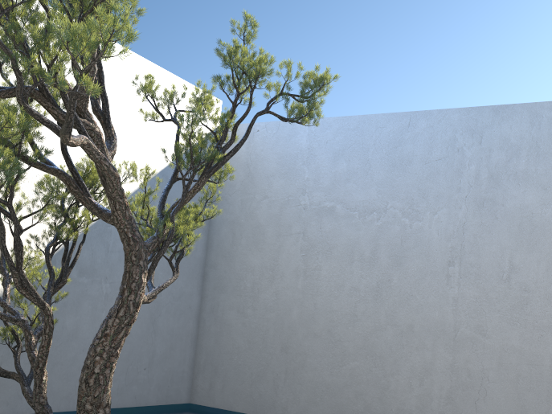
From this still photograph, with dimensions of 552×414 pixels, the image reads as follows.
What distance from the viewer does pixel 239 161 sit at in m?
6.99

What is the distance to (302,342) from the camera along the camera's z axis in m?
6.24

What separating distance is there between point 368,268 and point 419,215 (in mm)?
616

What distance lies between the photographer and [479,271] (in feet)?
18.3

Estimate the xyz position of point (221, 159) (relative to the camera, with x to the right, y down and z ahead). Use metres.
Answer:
(-0.29, -0.25, 3.87)

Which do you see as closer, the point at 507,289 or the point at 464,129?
the point at 507,289

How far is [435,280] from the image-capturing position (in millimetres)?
5733

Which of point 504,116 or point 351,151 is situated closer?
point 504,116

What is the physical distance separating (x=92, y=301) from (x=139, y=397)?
1.06 meters

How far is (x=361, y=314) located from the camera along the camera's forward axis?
19.7 feet

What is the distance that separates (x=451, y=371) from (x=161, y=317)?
8.58ft

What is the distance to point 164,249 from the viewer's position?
12.2 ft

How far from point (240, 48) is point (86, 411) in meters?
2.00

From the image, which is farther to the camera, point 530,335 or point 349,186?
point 349,186

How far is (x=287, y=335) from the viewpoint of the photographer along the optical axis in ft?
20.8

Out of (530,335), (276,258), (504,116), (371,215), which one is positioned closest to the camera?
(530,335)

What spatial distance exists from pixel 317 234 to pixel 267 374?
53.3 inches

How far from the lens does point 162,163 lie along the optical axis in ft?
21.2

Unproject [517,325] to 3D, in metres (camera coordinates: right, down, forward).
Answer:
(1.83, 0.89, 5.33)

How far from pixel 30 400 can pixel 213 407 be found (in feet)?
9.71

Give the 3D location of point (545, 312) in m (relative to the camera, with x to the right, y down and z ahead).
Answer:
(2.01, 0.78, 5.25)

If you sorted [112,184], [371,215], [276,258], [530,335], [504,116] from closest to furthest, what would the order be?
1. [112,184]
2. [530,335]
3. [504,116]
4. [371,215]
5. [276,258]

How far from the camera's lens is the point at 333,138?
21.3 ft
